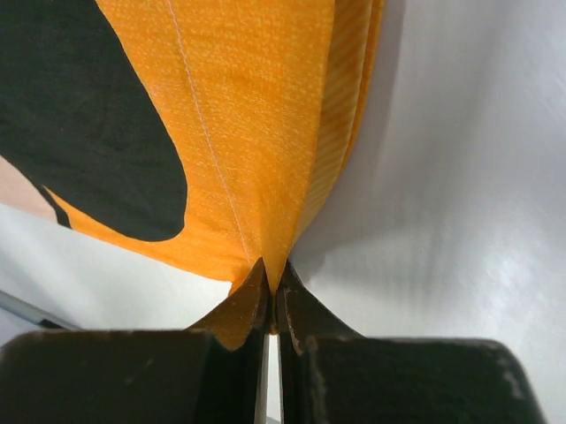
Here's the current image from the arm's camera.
[request] Camera distance of the spot at pixel 500,26? Use a full sentence.
[reply] The distance between the lens and the spot at pixel 500,26 is 61 mm.
[request] Locate the orange placemat and estimate the distance from the camera (millimeters).
[reply] 257,132, 104 mm
[request] How far does the spot at pixel 495,181 lie from the point of view of this shot? Use a full sentence.
[reply] From the viewpoint of this photo, the spot at pixel 495,181 is 81 mm away.
